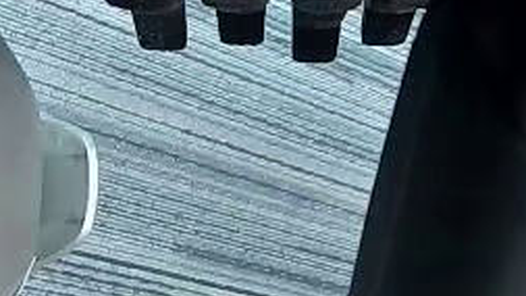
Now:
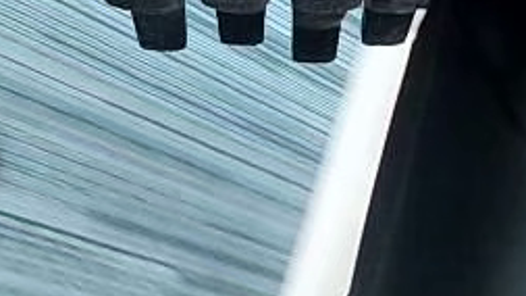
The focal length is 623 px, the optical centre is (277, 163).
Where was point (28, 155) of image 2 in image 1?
[112, 194]
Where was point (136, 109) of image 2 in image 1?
[214, 136]
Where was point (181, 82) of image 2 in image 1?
[257, 103]
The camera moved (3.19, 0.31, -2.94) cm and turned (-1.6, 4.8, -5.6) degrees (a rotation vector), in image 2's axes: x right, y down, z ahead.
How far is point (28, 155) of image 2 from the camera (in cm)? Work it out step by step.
Match in image 1: (112, 194)
Lens distortion: small
With the camera's turn undone = (112, 194) rotated by (1.6, -4.8, 5.6) degrees = (53, 158)
Disparity in x = 53 − 28 = 25 px
Pixels from centre = 53 − 277 = -224 px
Depth = (focal length × move right − pixels from centre × move ahead) ÷ disparity = (623 × 3.19 − (-224) × (-2.94)) ÷ 25 = (1987.37 − 658.56) ÷ 25 = 1328.81 ÷ 25 = 53.2 cm
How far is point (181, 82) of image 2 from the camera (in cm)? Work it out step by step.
Match in image 1: (257, 103)
Lens distortion: small
With the camera's turn undone = (257, 103) rotated by (1.6, -4.8, 5.6) degrees = (211, 81)
Disparity in x = 211 − 181 = 30 px
Pixels from centre = 211 − 277 = -66 px
Depth = (focal length × move right − pixels from centre × move ahead) ÷ disparity = (623 × 3.19 − (-66) × (-2.94)) ÷ 30 = (1987.37 − 194.04) ÷ 30 = 1793.33 ÷ 30 = 59.8 cm
